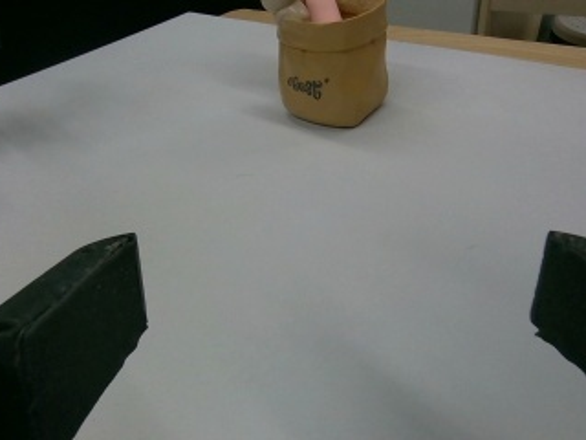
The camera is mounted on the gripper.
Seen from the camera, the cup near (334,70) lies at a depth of 269 mm.
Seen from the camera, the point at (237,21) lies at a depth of 568 mm.
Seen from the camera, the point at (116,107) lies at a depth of 401 mm.
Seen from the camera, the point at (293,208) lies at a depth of 239 mm.
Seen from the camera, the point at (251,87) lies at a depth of 386 mm.
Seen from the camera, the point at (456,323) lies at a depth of 165 mm.
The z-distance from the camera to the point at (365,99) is 287 mm.
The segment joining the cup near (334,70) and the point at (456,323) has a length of 183 mm.
